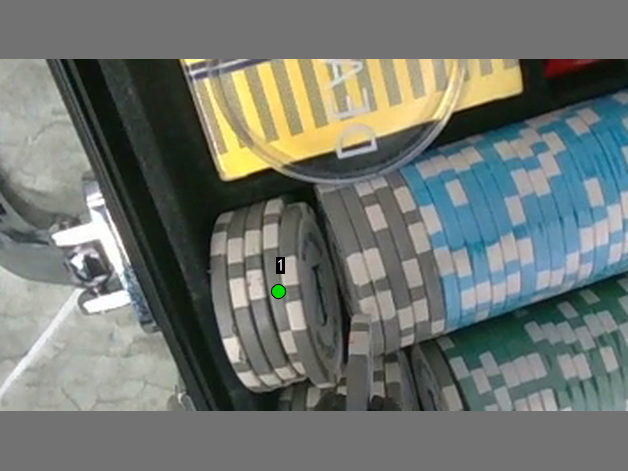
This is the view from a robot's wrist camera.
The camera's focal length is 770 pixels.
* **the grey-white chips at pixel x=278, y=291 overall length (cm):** 3.7
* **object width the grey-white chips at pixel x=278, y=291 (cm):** 2.5
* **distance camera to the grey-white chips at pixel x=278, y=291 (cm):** 15.0
